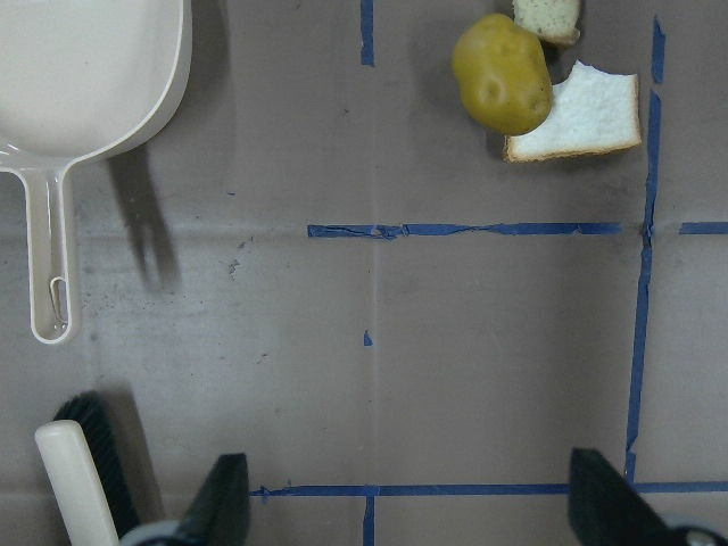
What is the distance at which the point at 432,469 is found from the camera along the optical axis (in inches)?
18.97

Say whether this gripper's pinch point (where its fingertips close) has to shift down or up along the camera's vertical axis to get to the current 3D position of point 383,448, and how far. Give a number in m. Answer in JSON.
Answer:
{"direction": "down", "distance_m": 0.101}

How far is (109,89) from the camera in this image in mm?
433

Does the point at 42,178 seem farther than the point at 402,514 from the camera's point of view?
No

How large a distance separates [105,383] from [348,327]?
224mm

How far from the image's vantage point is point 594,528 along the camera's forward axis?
0.423 ft

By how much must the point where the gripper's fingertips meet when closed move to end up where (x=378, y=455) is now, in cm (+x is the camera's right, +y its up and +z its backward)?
(-0.1, -10.8, -32.0)

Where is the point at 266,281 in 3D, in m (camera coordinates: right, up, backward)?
(-0.086, -0.007, -0.457)

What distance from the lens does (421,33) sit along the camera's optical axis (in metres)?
0.43

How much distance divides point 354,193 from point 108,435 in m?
0.31

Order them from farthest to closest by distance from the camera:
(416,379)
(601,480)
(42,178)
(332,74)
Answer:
(416,379) > (332,74) > (42,178) > (601,480)

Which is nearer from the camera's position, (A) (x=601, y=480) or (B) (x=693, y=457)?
(A) (x=601, y=480)

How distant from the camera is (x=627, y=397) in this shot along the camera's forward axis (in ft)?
1.54

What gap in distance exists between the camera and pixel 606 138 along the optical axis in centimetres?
42.0

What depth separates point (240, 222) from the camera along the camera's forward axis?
0.45 m

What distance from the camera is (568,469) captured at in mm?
481

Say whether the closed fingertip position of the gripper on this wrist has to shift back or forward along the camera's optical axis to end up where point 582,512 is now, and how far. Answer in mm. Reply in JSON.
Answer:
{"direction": "back", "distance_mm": 24}

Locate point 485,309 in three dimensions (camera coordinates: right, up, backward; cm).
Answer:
(10.3, -3.2, -46.0)

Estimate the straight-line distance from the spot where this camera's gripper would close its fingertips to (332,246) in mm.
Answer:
306

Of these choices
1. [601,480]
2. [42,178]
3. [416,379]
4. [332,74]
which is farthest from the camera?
[416,379]

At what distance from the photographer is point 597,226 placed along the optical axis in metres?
0.45

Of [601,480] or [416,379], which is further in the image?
[416,379]

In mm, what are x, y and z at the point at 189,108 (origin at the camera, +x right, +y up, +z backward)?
(-146, 136, -437)

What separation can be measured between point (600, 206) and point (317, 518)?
375 mm

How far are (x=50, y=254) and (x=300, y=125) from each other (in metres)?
0.21

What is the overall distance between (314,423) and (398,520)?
0.399 feet

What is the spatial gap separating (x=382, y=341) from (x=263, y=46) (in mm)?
266
